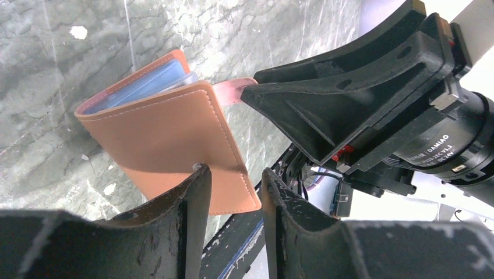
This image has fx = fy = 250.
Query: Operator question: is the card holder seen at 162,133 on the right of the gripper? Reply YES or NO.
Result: NO
